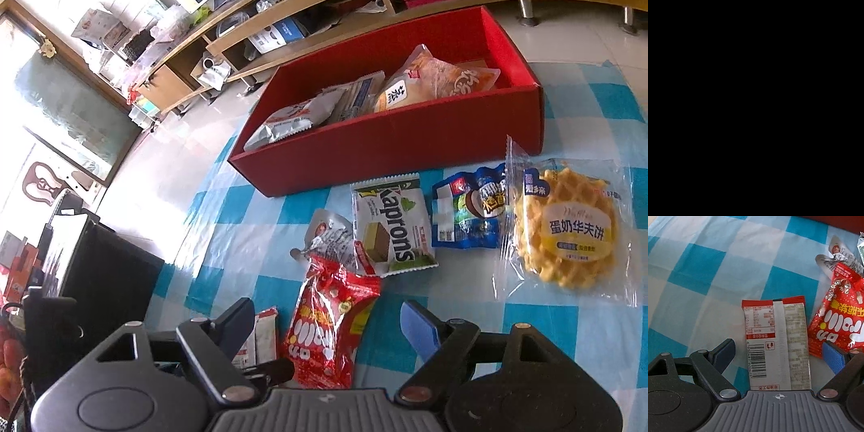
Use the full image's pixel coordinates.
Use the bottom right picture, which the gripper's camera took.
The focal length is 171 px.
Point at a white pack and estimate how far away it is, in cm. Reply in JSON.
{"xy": [778, 346], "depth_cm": 15.6}
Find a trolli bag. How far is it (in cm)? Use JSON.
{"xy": [846, 314], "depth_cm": 16.5}
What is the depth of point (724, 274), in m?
0.176
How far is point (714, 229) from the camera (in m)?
0.194
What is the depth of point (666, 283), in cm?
16.4
